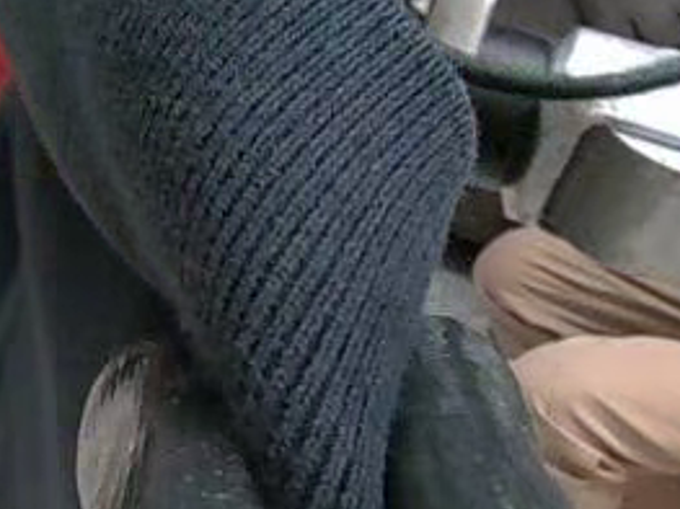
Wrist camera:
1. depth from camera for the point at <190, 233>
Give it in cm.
7.0 centimetres
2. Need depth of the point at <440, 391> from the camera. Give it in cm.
7.0 centimetres
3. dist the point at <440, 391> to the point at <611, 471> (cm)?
82.9 centimetres
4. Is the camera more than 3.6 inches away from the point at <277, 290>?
no
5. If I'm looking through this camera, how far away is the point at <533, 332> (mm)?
1027 millimetres
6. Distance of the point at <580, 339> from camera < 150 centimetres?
yes
